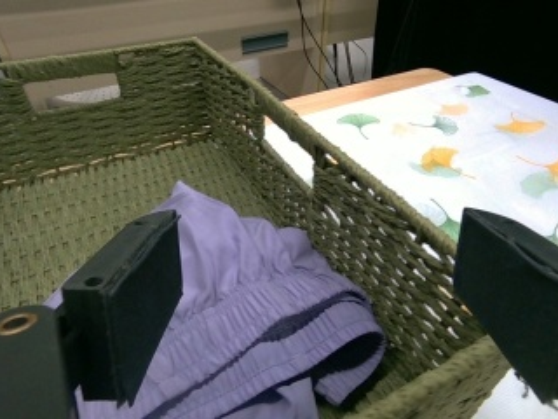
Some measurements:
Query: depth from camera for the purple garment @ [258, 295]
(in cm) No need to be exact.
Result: 22cm
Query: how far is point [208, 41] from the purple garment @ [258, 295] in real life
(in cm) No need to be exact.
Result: 137cm
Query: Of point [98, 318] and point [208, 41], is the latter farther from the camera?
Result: yes
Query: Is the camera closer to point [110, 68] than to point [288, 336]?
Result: no
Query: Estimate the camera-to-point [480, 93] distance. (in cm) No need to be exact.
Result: 56cm
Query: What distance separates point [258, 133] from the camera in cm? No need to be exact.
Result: 31cm
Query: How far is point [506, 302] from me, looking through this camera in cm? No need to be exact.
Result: 8cm
